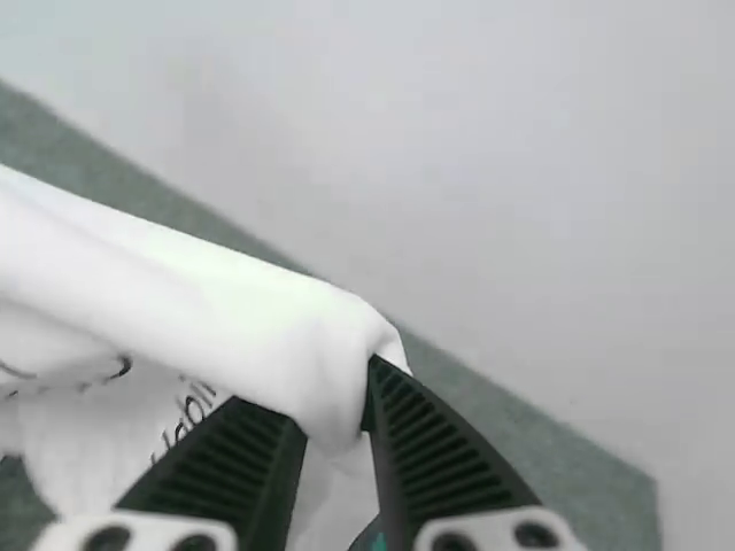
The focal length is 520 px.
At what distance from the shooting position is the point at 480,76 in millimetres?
408

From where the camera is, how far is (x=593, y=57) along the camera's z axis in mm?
379

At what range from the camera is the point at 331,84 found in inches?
17.63

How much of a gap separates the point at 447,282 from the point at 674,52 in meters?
0.277

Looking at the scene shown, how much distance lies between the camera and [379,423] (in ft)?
0.344

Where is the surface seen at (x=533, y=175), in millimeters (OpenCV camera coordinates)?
(132, -87, 444)

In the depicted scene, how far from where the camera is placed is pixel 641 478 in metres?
0.617

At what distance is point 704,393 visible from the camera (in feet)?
1.767

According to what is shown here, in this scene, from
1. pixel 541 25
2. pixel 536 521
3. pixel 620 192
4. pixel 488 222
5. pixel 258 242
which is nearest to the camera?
pixel 536 521

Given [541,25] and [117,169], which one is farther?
[117,169]

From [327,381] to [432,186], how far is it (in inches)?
14.93

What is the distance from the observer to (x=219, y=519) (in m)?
0.080

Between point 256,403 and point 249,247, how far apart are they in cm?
44.8

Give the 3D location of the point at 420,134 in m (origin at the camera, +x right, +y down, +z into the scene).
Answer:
(0.036, -0.123, 0.450)

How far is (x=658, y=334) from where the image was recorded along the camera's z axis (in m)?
0.509

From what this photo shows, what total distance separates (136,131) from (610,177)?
452 millimetres

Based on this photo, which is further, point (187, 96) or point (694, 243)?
point (187, 96)

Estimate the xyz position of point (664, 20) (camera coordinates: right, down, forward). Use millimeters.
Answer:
(194, -174, 352)

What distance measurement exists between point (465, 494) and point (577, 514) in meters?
0.534

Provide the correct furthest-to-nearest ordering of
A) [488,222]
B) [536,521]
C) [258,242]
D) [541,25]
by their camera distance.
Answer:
[258,242]
[488,222]
[541,25]
[536,521]

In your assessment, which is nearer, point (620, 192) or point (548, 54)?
point (548, 54)

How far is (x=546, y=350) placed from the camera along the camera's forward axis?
0.559 meters
